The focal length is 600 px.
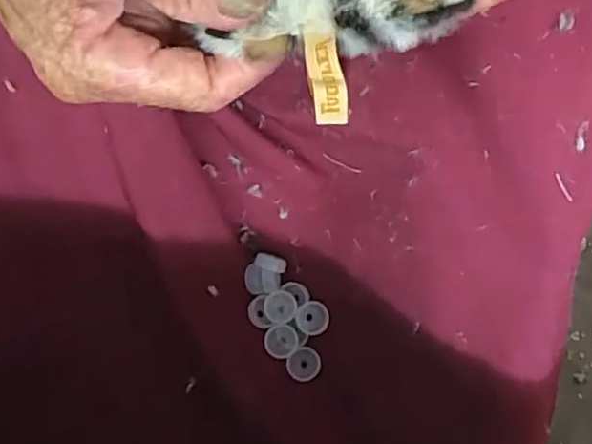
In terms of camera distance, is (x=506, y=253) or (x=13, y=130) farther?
(x=13, y=130)

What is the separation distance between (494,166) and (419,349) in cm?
9.3

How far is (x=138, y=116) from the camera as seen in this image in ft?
0.942

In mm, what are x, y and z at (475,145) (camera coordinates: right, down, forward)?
(76, -32, 249)

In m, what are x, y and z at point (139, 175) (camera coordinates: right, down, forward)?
(-0.072, -0.022, 0.283)

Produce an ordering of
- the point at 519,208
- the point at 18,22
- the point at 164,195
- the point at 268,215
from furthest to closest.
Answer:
1. the point at 268,215
2. the point at 164,195
3. the point at 519,208
4. the point at 18,22

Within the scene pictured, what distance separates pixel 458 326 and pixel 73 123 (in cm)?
20.3

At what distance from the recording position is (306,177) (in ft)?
1.002

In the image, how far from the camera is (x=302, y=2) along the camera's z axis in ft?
0.600

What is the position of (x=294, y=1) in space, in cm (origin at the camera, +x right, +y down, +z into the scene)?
(0.0, -6.8, 18.4)

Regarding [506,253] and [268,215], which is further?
[268,215]

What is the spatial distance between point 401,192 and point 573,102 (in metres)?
0.081

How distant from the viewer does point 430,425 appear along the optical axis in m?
0.273

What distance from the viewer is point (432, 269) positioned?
260 mm

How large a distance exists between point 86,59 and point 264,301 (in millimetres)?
159

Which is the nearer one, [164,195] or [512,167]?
[512,167]

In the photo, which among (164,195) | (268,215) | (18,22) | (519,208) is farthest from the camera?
(268,215)

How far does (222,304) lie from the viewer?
296 millimetres

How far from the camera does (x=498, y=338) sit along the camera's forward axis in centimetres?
25.1

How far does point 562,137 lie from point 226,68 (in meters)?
0.141

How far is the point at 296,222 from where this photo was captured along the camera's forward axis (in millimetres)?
316

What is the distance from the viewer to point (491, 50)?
0.238 m

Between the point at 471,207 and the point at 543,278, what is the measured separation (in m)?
0.041
